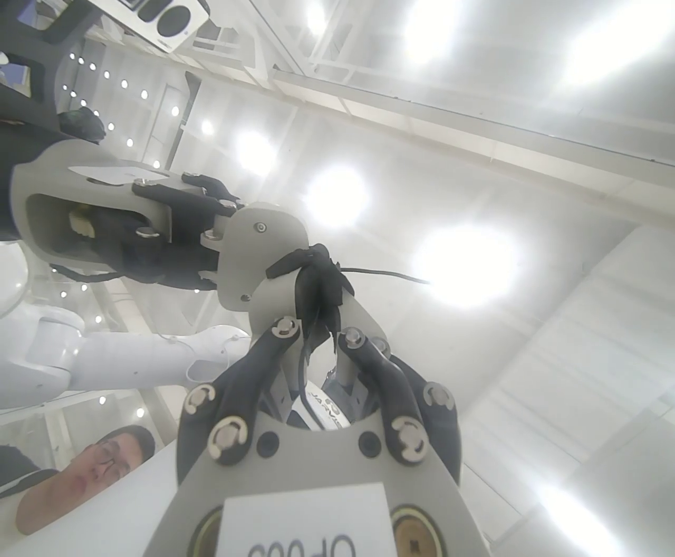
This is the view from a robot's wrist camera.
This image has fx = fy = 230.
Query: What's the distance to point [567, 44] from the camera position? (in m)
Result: 3.590 m
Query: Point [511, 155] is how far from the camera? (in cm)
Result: 417.1 cm
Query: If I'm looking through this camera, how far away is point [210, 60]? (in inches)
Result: 190.1 in
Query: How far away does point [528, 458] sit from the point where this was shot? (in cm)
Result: 420.3 cm
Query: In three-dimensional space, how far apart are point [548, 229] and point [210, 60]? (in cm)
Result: 737.9 cm
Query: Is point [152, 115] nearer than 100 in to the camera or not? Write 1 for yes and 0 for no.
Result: 0
